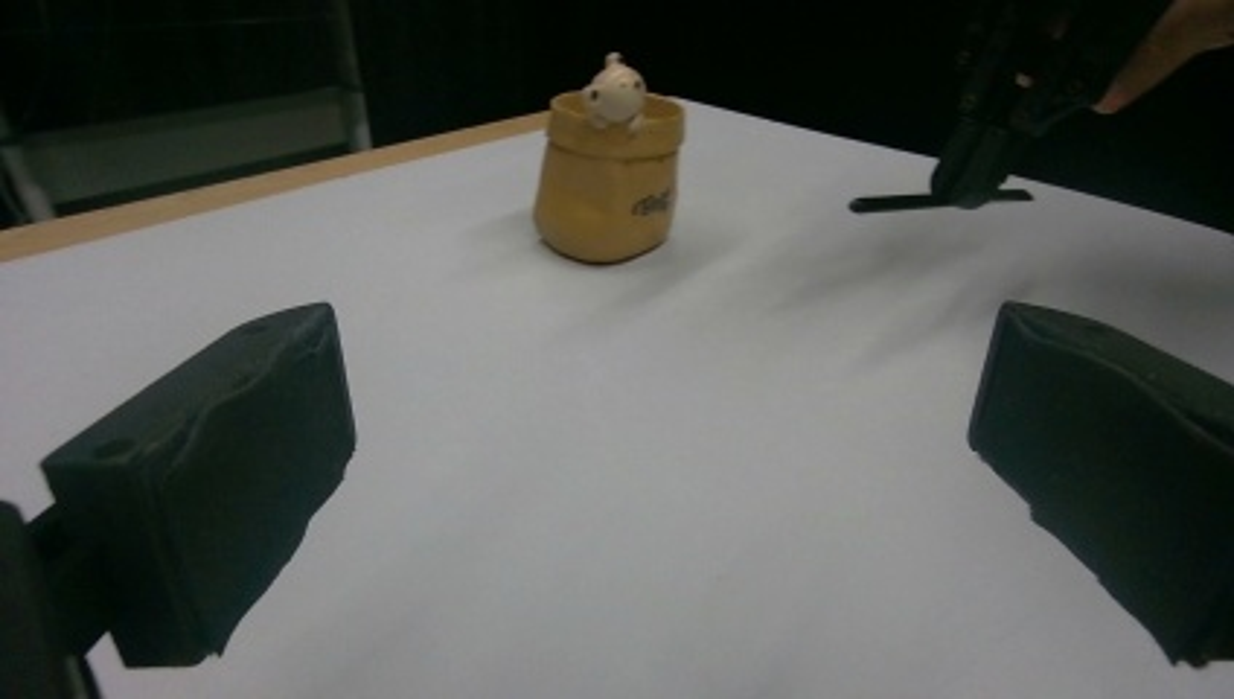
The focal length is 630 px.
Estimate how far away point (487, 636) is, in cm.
16.9
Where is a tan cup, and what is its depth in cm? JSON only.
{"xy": [606, 196], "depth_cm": 33.4}
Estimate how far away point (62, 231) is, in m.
0.392
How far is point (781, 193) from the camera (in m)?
0.477
